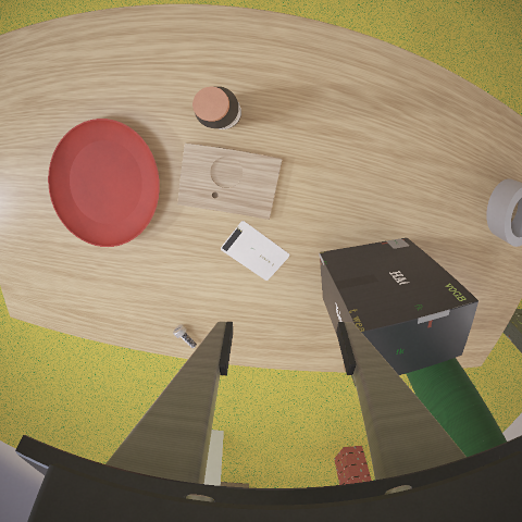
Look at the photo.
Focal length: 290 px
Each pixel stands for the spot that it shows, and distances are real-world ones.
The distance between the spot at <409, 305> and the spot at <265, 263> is 21.3 cm.
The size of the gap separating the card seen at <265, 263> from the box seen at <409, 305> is 4.3 cm.
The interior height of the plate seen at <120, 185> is 1.6 cm.
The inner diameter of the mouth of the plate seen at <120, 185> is 17.8 cm.
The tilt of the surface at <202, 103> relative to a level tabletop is 0°.
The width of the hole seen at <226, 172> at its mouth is 4.1 cm.
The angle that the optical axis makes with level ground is 64°.
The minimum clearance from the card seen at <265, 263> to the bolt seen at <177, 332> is 14.7 cm.
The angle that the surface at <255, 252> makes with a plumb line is 90°.
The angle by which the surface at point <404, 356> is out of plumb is 90°.
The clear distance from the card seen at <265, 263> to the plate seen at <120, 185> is 10.5 cm.
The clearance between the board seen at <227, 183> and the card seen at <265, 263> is 1.0 cm.
